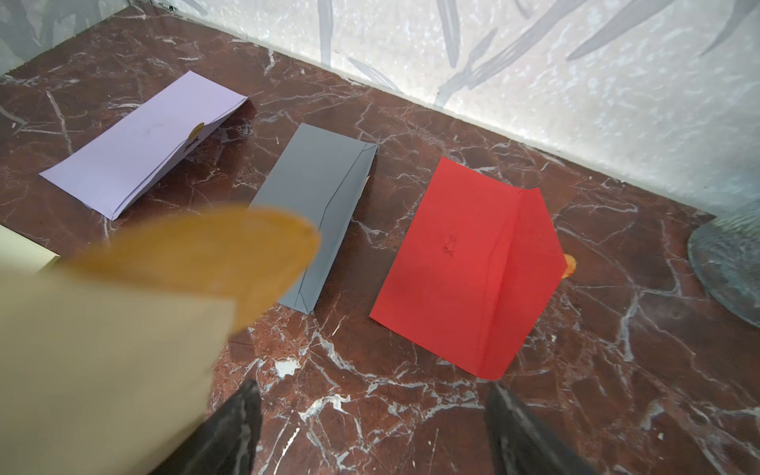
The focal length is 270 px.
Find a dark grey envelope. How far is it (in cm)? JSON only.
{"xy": [315, 182], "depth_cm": 32.2}
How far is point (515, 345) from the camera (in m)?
0.234
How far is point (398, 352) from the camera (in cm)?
24.5
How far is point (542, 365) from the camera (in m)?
0.248
